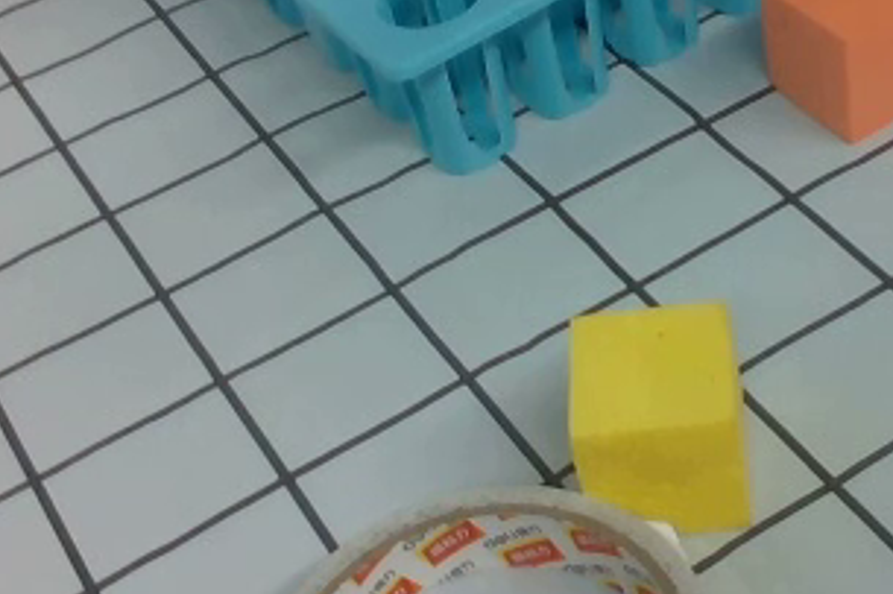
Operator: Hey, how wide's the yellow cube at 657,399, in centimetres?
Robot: 3
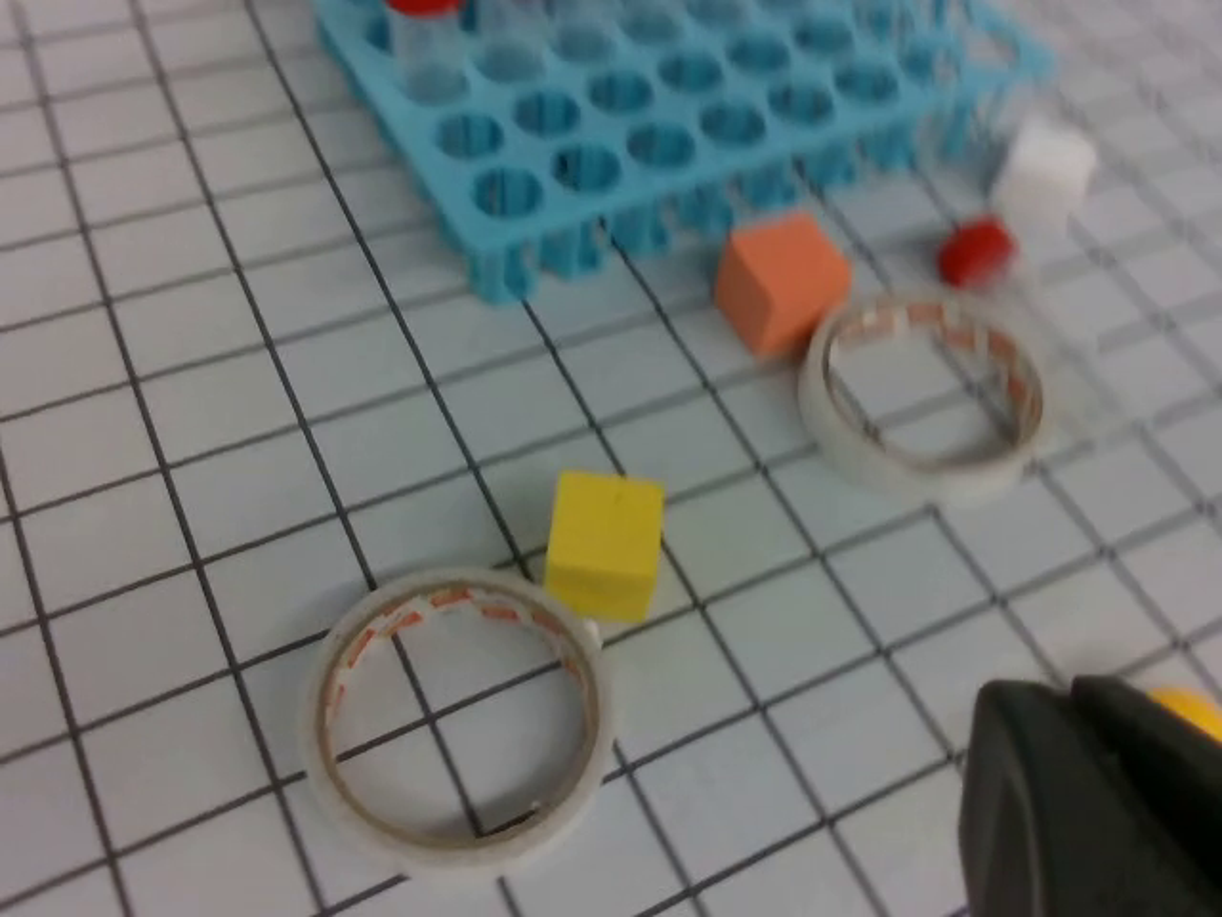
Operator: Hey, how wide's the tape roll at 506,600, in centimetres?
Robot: 9
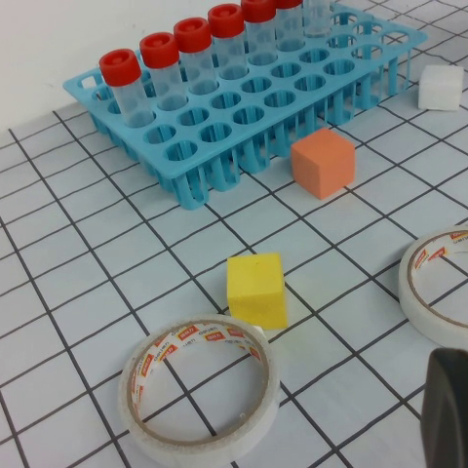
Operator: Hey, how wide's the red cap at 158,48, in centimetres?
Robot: 3
